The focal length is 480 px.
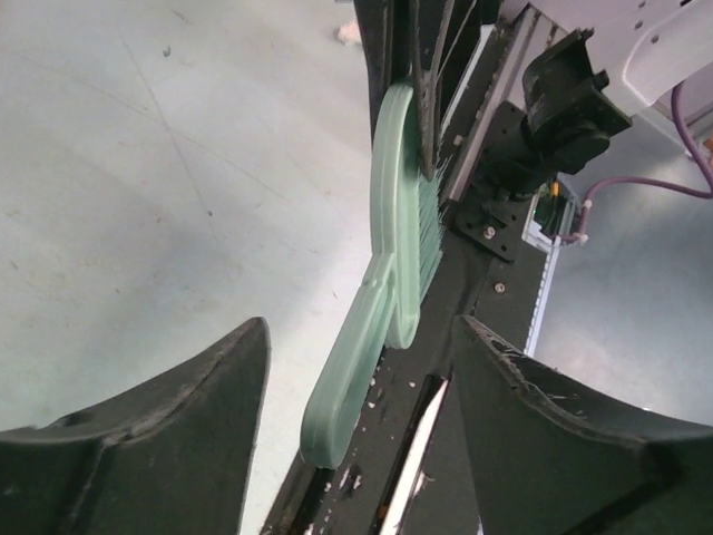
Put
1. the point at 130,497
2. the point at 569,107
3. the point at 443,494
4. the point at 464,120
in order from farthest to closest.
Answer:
the point at 464,120 → the point at 569,107 → the point at 443,494 → the point at 130,497

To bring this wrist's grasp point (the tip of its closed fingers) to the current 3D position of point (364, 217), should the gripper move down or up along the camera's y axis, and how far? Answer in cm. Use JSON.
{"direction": "up", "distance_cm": 6.2}

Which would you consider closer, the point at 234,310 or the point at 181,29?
the point at 234,310

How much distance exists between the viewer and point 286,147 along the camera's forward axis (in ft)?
1.375

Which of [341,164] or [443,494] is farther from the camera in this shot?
[341,164]

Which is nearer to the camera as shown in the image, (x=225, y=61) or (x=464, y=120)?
(x=225, y=61)

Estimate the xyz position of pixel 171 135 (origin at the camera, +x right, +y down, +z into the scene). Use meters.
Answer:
(-0.148, -0.105, 0.383)

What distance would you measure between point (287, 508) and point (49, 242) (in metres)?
0.237

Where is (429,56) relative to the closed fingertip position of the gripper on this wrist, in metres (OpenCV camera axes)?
(0.027, -0.097, 0.028)

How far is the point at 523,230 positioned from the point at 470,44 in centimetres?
28.7

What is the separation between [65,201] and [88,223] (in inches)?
0.89

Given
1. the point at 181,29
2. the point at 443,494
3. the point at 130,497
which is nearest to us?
the point at 130,497

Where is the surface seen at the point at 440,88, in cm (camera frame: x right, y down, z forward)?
(3.7, -7.8, 20.8)

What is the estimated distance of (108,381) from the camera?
0.301 metres

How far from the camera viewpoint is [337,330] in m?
0.370

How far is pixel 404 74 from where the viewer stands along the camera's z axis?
0.179 m

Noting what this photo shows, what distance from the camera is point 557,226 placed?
50.1 cm

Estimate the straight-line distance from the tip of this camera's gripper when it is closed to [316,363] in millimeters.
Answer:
214

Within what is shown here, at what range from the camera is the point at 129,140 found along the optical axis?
36.8 cm

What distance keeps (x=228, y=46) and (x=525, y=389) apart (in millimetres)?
443

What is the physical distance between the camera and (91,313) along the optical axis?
312mm

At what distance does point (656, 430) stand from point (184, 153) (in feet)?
1.254

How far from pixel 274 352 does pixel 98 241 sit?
0.144 m

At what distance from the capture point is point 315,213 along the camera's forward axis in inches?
15.91

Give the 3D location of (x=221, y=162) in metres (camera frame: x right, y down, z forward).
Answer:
(-0.110, -0.085, 0.389)

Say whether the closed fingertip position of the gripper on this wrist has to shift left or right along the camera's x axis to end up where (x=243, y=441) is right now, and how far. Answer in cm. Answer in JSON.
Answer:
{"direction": "left", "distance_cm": 2.7}

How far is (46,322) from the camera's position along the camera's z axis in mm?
300
